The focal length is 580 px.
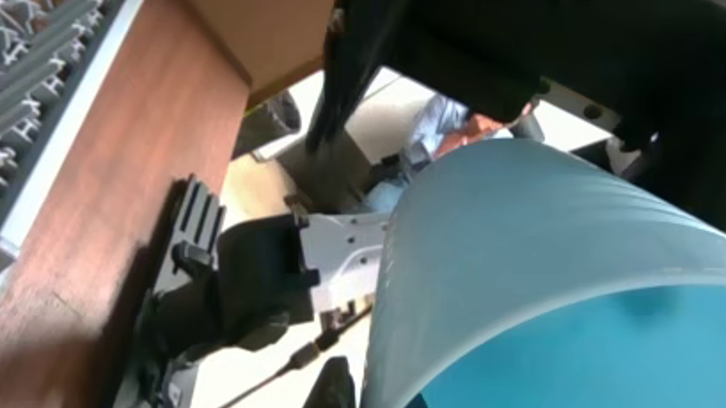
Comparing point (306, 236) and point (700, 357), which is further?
point (306, 236)

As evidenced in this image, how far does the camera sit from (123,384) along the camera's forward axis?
16.74 inches

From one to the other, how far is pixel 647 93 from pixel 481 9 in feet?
0.190

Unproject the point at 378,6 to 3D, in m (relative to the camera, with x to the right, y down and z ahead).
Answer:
(0.004, -0.048, 0.138)

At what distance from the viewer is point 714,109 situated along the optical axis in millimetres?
152

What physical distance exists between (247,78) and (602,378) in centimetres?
87.5

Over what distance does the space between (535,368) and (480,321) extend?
0.064 meters

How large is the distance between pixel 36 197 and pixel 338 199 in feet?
8.715

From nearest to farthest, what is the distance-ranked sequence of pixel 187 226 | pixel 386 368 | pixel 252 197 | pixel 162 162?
pixel 386 368
pixel 187 226
pixel 162 162
pixel 252 197

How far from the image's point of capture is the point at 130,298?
0.506m

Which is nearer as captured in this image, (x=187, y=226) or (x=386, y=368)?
(x=386, y=368)

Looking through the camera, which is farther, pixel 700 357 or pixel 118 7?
pixel 118 7

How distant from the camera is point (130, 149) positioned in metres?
0.590

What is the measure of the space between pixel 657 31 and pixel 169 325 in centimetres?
41.5

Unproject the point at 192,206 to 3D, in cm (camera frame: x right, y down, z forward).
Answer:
(-18.0, 0.3, 61.3)

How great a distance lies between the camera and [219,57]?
2.843 ft

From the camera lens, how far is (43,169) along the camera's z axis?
43.8cm

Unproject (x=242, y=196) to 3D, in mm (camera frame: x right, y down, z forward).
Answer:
(-533, -37, 2558)

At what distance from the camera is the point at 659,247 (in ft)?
0.219

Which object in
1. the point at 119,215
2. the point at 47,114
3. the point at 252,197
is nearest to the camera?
the point at 47,114

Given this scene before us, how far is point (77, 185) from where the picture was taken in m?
0.503

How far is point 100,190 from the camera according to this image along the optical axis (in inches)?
20.77

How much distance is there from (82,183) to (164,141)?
0.492 ft
